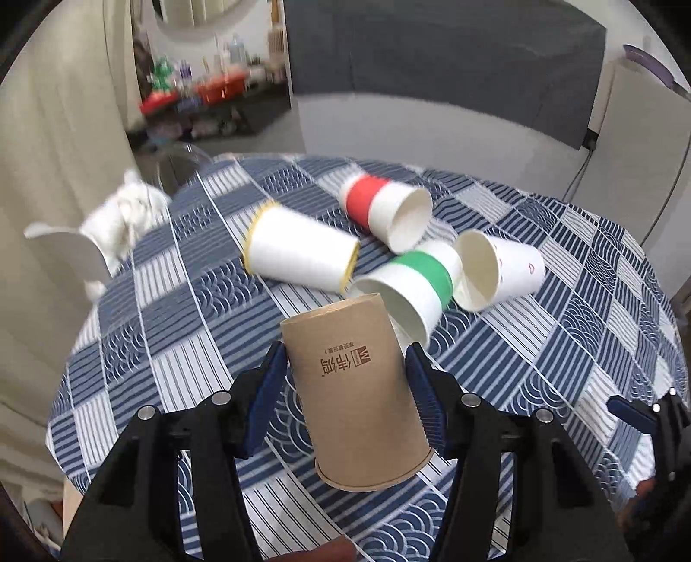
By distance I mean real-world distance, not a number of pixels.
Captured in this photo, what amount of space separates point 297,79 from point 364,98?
260 mm

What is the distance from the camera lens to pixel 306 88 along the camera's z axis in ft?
2.585

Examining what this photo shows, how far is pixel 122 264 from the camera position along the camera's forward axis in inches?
11.10

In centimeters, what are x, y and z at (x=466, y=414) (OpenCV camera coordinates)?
(3.9, 4.2, 7.0)

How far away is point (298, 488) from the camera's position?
0.147 m

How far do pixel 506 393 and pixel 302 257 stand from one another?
21.3 centimetres

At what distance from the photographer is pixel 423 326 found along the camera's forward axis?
0.166 metres

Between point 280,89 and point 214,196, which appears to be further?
point 280,89

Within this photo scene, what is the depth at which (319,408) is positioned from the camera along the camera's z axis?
11.0 centimetres

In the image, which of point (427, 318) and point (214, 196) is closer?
point (427, 318)

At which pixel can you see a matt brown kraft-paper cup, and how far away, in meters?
[356, 400], 0.106 meters

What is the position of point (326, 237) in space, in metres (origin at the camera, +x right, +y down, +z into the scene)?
(-0.015, -0.037, 0.221)

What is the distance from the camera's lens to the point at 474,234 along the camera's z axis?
20.7 centimetres

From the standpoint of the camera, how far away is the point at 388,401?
0.109 meters

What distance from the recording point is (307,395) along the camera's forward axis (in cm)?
11.4

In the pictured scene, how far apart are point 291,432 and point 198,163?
795mm

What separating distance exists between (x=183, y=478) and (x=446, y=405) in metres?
0.212

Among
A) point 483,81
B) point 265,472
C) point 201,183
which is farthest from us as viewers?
point 483,81
